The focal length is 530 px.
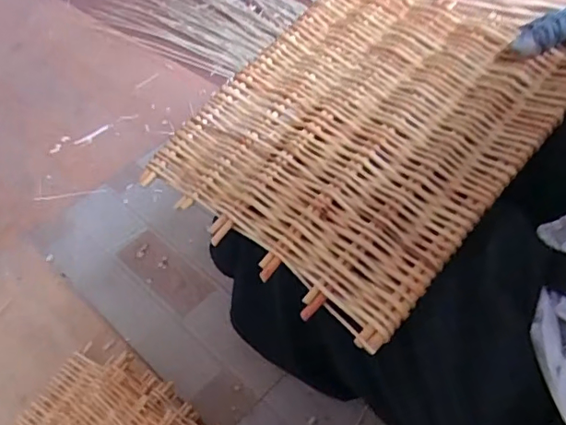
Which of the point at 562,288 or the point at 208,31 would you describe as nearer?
the point at 562,288

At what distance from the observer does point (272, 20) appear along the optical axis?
1368mm

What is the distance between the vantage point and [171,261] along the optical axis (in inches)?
38.94

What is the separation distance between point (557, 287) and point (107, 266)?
76.9cm

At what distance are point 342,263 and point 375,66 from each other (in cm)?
20.8

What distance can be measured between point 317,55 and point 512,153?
0.207m

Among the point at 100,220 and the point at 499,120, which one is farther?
the point at 100,220

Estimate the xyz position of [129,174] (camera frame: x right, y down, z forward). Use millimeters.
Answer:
(-327, -80, 1115)

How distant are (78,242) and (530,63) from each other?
829 millimetres

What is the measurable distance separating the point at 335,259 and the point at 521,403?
0.550 feet

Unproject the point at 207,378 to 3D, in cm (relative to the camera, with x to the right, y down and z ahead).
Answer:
(-11.9, 26.2, 83.0)

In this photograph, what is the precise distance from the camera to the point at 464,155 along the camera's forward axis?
1.550 ft

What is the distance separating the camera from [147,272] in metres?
0.971

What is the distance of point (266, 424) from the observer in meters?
0.788

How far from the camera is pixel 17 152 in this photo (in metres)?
1.131

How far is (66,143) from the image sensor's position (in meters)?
1.142

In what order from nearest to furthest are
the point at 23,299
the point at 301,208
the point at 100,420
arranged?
the point at 301,208, the point at 100,420, the point at 23,299

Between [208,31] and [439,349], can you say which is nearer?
[439,349]

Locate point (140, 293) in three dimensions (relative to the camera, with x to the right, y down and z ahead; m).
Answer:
(-0.257, 0.146, 0.942)

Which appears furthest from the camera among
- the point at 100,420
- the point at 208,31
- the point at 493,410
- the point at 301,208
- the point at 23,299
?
the point at 208,31

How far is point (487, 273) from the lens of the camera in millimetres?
426

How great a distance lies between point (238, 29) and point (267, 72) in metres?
0.836

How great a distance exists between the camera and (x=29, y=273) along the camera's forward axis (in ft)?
3.216
